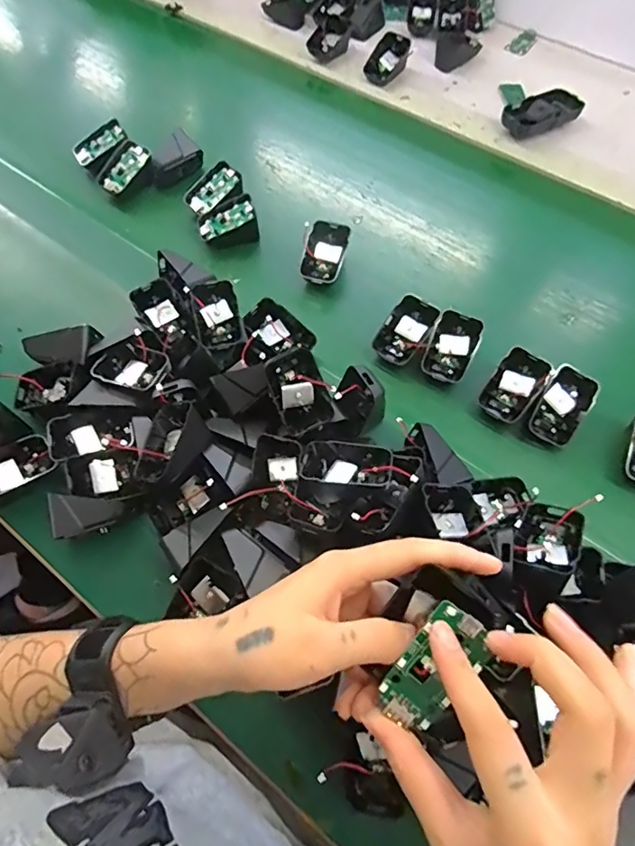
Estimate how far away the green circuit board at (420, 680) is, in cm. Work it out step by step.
Opposite edges: (476, 619), (398, 725)
Real span: about 6.3 cm
Apparent span = sqrt((476 - 398)^2 + (725 - 619)^2) = 132 px
Focal length: about 510 px
Depth = focal length * real span / apparent span = 510 * 6.3 / 132 = 24.3 cm
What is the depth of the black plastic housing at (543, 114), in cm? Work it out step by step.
Opposite edges: (504, 128), (579, 98)
Real span: about 10.7 cm
Apparent span = sqrt((579 - 504)^2 + (128 - 98)^2) = 81 px
Depth = focal length * real span / apparent span = 510 * 10.7 / 81 = 67.4 cm
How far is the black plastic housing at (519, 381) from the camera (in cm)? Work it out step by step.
Opposite edges: (534, 355), (492, 419)
Real span: about 7.2 cm
Apparent span = sqrt((534 - 492)^2 + (419 - 355)^2) = 77 px
Depth = focal length * real span / apparent span = 510 * 7.2 / 77 = 47.7 cm
